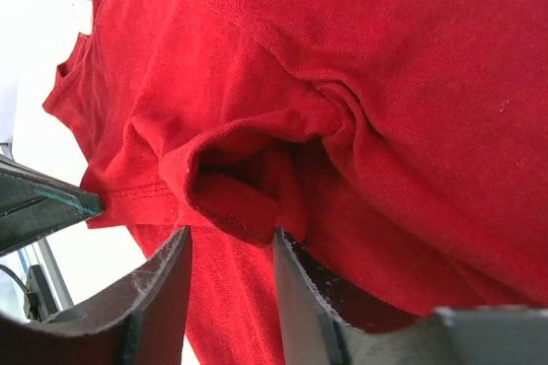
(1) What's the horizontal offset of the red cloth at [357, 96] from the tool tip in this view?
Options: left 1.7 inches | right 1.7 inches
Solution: right 1.7 inches
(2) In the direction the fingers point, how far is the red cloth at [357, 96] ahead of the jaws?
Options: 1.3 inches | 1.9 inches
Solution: 1.3 inches
